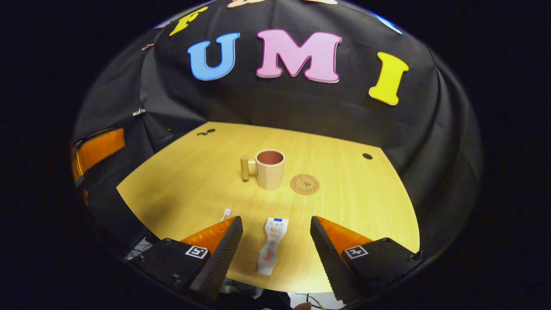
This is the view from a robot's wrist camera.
Of the table at pixel <366, 206> and pixel <199, 187>, the one in front from the camera's view is the table at pixel <366, 206>.
In camera coordinates, pixel <353, 184> has a depth of 0.409 m.
Seen from the camera, of pixel <175, 131> and pixel <179, 160> the further one is pixel <175, 131>.
Relative to the camera, pixel <285, 152> sits at a depth of 0.571 m.
Pixel <234, 203> sits 0.337 m from the camera.
Pixel <163, 165> sits 0.452 m from the camera.
